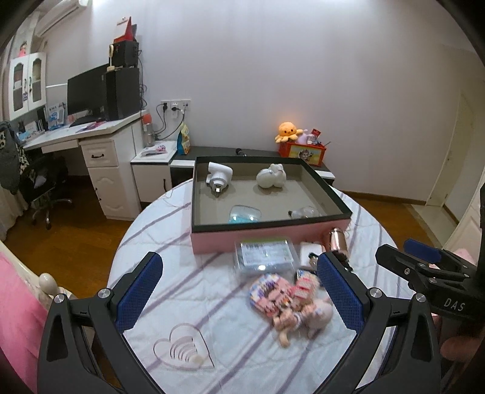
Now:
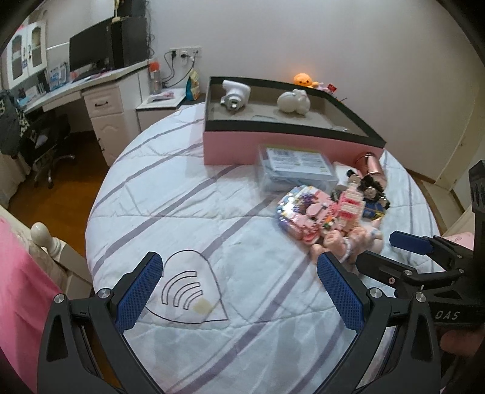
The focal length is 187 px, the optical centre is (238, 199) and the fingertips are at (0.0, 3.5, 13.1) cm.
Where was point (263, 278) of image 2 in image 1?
[237, 341]
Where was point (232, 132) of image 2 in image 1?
[214, 233]
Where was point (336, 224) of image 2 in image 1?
[291, 303]
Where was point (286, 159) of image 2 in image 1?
[256, 253]
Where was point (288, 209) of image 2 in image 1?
[255, 294]
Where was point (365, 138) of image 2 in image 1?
[329, 217]
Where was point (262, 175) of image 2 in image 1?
[237, 265]
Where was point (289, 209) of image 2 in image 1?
[256, 294]
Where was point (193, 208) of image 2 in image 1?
[187, 293]
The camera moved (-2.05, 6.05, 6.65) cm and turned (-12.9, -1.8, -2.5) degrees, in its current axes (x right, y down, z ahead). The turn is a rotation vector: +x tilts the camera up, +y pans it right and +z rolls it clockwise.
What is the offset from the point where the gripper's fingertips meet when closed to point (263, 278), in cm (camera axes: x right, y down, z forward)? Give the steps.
Match in image 1: (237, 341)
Lens distortion: too large to triangulate
Depth by eye ≈ 13.6 cm
Right of the camera ≈ 2.0 cm
Down from the camera ≈ 6.2 cm
Offset = (right, down, depth) − fingertips = (2.0, 6.2, 13.6) − (0.0, 3.5, 13.1) = (2.0, 2.7, 0.5) cm
Between the fingers? no
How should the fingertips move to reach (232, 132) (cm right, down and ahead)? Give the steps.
Match in image 1: (214, 233)
Lens distortion: small
With the camera's turn undone = (214, 233) rotated by (12.9, 1.8, 2.5) degrees = (220, 190)
Parallax in y = 190 − 132 = 58 px
Pixels from centre = 190 − 199 = -9 px
Depth = (focal length × move down − pixels from centre × move ahead) ÷ parallax = (187 × 6.05 − (-9) × 6.65) ÷ 58 = (1131.35 − (-59.85)) ÷ 58 = 1191.2 ÷ 58 = 20.5 cm
Right of the camera ≈ -0.6 cm
Down from the camera ≈ -7.6 cm
Offset = (right, down, depth) − fingertips = (-0.6, -7.6, 20.5) − (0.0, 3.5, 13.1) = (-0.6, -11.1, 7.4) cm
Between the fingers? no
